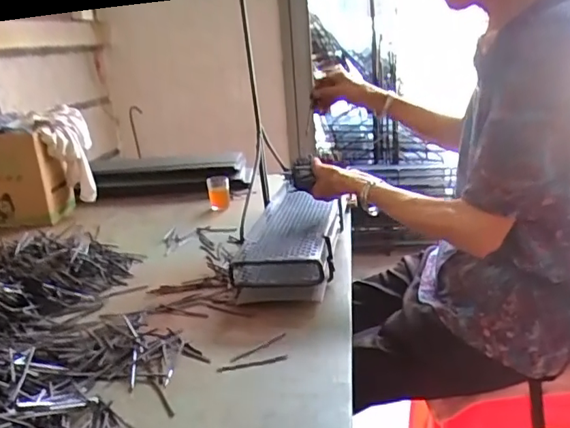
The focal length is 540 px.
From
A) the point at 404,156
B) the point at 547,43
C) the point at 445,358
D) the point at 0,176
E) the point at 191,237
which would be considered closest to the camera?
the point at 547,43

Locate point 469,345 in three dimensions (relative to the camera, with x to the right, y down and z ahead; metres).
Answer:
(0.285, 0.203, 0.834)

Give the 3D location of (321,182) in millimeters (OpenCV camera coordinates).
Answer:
(65, -56, 948)

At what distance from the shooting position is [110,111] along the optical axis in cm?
270.5

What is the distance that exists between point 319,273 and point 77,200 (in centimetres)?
94.9

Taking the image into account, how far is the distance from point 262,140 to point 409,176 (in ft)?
5.168

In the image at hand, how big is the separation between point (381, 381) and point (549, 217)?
35.5cm

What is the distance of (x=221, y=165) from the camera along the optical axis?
60.21 inches

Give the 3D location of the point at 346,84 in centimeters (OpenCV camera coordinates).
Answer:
(14.1, -29.7, 123.8)

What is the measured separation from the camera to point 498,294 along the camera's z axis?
2.677 ft

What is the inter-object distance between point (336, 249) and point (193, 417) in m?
0.571

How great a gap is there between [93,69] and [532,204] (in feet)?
7.140

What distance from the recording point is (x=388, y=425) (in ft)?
4.571

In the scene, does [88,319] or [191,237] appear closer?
[88,319]

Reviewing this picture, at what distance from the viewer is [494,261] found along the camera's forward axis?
83.4 cm

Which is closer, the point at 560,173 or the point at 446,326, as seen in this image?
the point at 560,173

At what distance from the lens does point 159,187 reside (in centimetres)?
152.8

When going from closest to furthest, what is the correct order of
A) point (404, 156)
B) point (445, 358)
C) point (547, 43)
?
1. point (547, 43)
2. point (445, 358)
3. point (404, 156)

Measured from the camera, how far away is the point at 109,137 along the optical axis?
258.8 cm

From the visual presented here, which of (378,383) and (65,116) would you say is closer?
(378,383)

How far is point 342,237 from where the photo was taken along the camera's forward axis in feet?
3.796

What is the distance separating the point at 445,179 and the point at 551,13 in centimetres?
195.6

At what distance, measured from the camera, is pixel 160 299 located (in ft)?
3.044
